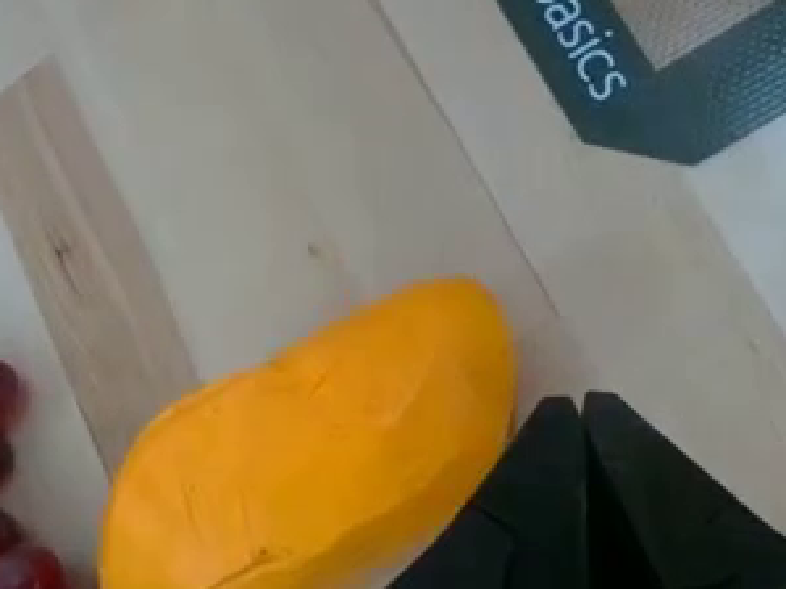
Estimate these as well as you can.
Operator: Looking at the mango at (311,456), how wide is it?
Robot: 0.052m
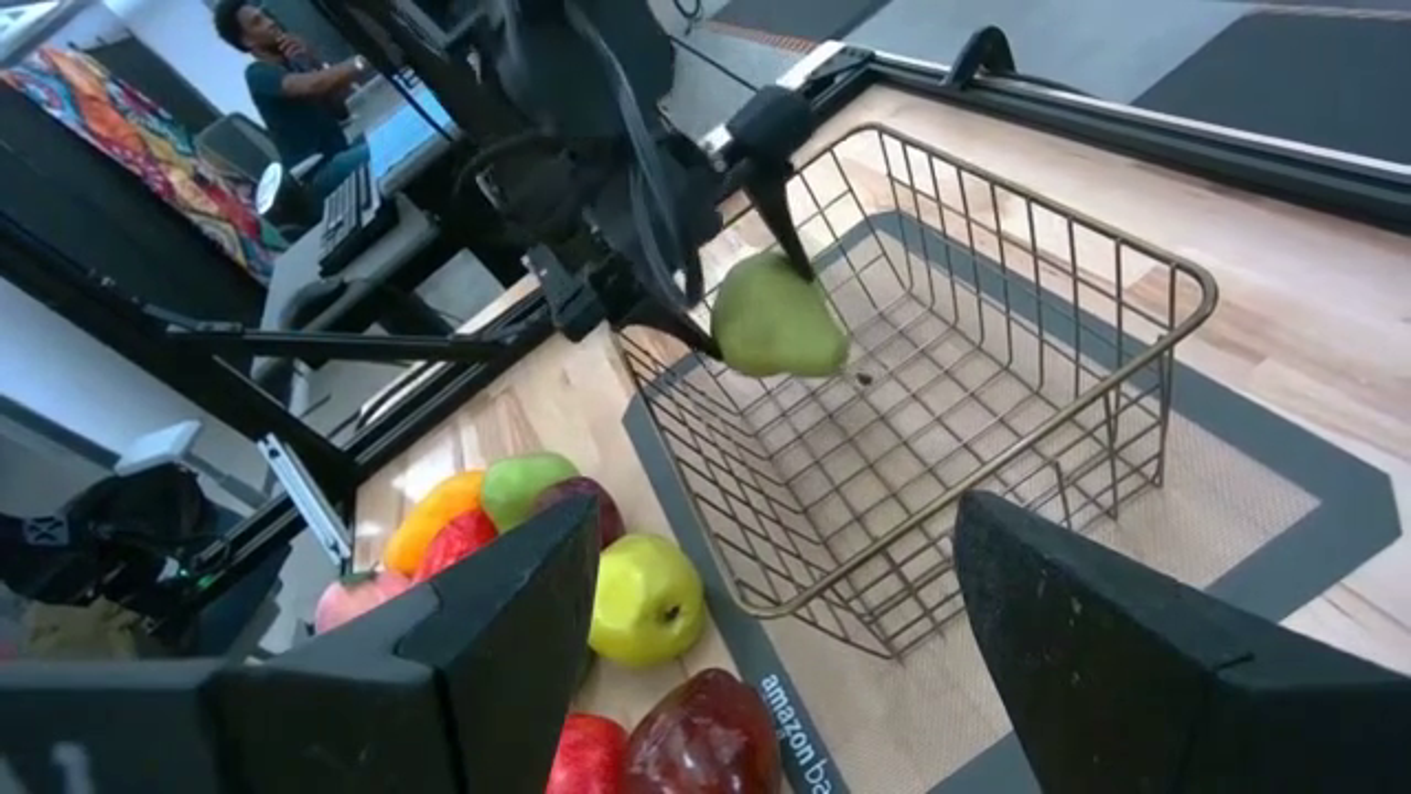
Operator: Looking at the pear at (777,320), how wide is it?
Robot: 0.073m
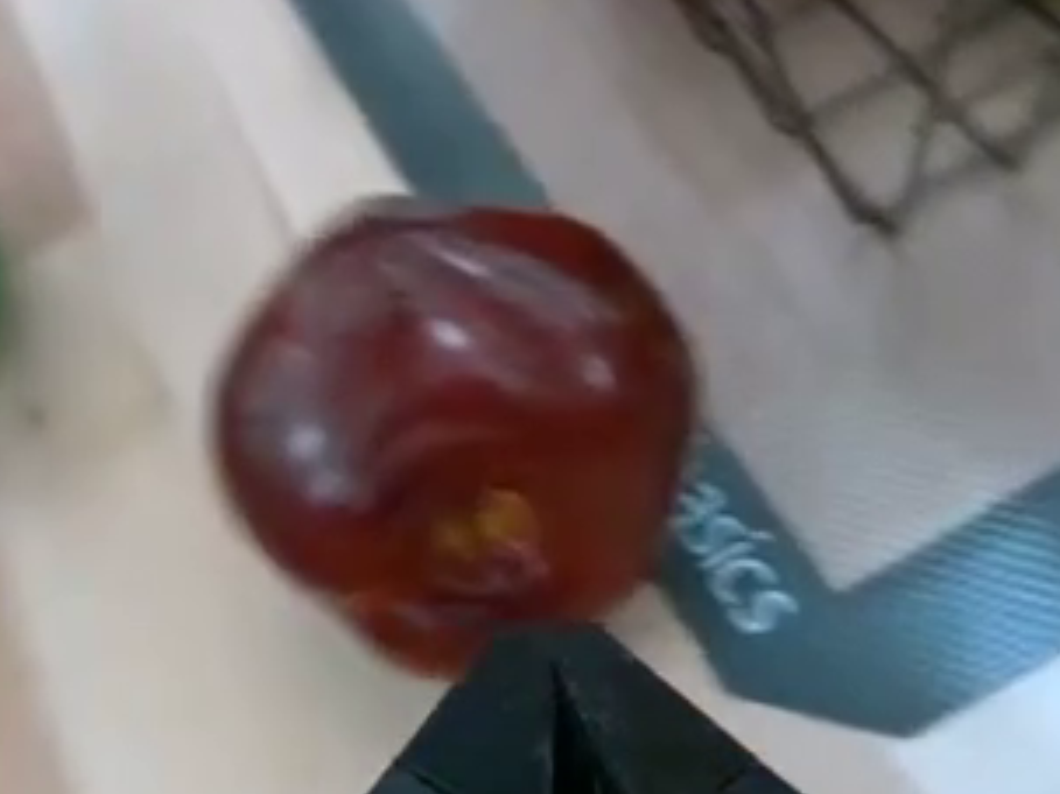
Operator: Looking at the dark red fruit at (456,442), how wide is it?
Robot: 0.072m
